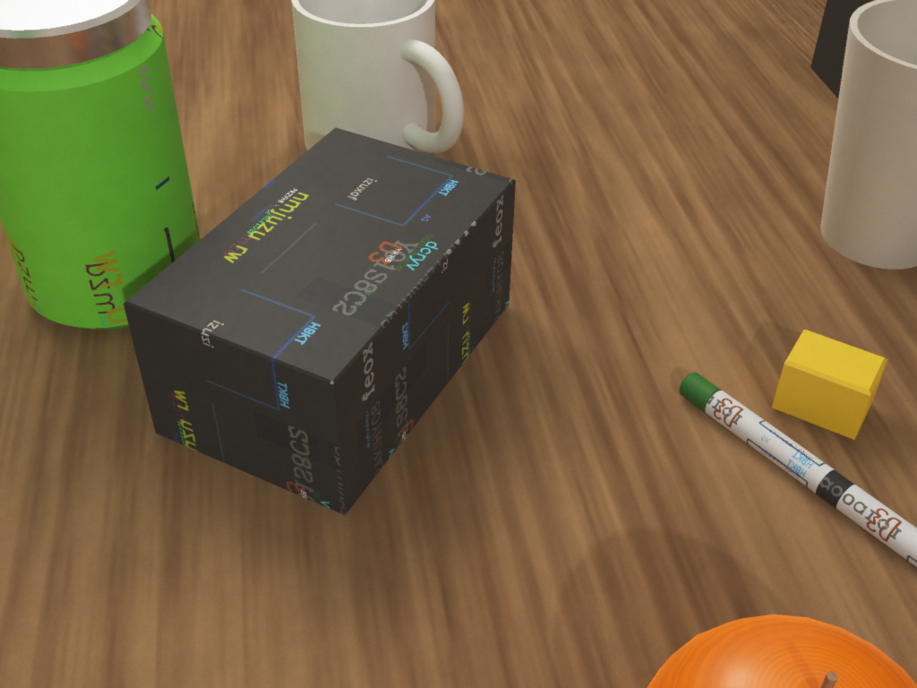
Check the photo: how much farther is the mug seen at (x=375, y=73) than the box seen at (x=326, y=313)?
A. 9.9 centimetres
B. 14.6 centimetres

B.

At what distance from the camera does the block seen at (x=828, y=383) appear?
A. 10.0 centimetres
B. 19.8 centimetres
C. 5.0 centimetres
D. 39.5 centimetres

D.

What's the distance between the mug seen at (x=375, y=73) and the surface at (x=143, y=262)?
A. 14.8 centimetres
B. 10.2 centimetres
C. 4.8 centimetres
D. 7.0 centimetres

A.

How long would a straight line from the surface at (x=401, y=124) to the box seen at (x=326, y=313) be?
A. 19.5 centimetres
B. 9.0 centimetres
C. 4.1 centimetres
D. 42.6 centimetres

A.

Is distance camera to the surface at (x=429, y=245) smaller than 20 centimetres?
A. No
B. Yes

A.

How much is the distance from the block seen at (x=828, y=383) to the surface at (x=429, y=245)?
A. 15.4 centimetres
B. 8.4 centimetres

A.

